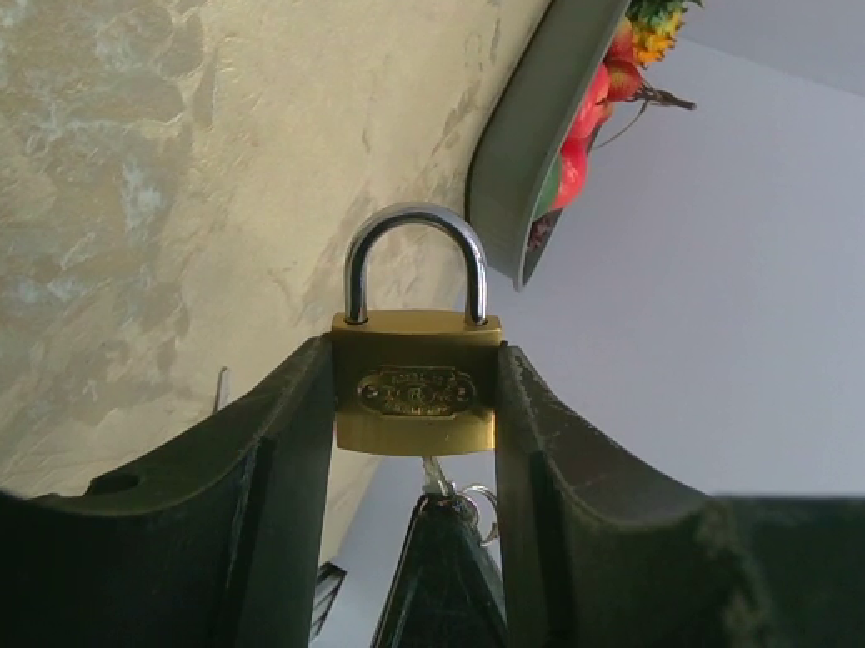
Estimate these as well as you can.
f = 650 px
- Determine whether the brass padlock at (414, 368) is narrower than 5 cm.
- Yes.
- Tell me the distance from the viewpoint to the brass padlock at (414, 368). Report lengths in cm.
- 14.1 cm.
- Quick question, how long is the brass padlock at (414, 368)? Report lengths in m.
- 0.057 m.
